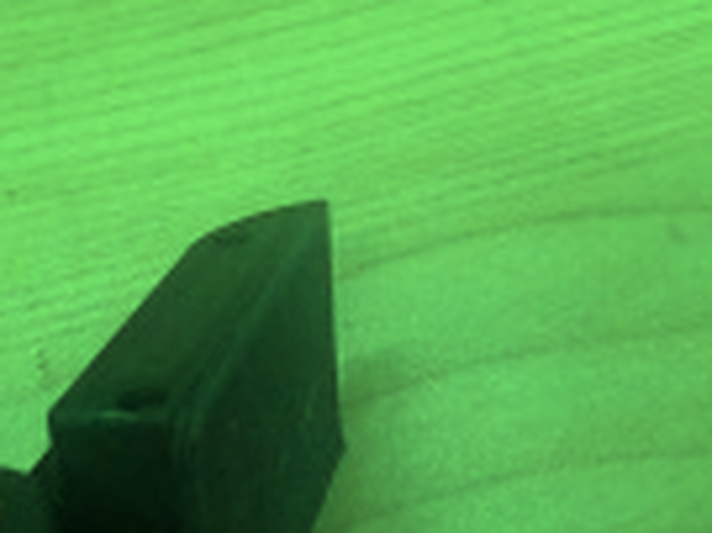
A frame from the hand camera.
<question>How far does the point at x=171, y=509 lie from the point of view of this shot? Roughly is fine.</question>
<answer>The camera is separated from the point at x=171, y=509 by 3 inches.</answer>
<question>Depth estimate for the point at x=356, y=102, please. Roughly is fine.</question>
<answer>From where the picture was taken, the point at x=356, y=102 is about 5 inches away.</answer>
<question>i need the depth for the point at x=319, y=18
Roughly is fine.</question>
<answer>The estimated depth of the point at x=319, y=18 from the camera is 5 inches.</answer>
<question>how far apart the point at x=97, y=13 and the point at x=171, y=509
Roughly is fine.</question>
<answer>The point at x=97, y=13 and the point at x=171, y=509 are 3 inches apart.</answer>
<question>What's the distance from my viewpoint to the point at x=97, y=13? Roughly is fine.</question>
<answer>In this image, the depth of the point at x=97, y=13 is roughly 5 inches.</answer>
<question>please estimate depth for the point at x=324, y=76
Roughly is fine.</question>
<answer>The depth of the point at x=324, y=76 is 5 inches.</answer>
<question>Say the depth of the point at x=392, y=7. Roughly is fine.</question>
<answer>The point at x=392, y=7 has a depth from the camera of 5 inches.</answer>
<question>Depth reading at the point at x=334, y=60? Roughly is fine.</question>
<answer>The range from the camera to the point at x=334, y=60 is 5 inches.</answer>
